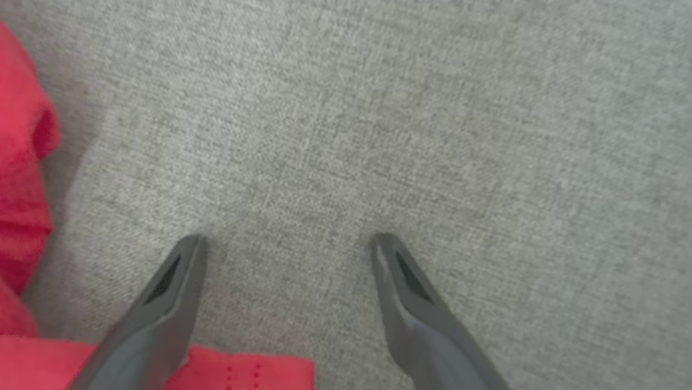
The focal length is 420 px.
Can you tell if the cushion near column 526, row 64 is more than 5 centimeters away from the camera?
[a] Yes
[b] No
[a] Yes

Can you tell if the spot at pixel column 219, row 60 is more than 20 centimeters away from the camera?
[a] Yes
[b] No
[b] No

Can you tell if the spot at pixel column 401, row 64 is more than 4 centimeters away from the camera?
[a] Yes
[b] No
[a] Yes

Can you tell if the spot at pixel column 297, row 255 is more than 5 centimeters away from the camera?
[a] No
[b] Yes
[b] Yes

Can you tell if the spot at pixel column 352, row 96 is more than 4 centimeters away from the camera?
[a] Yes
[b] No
[a] Yes

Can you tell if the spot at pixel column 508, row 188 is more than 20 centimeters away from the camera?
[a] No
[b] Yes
[a] No

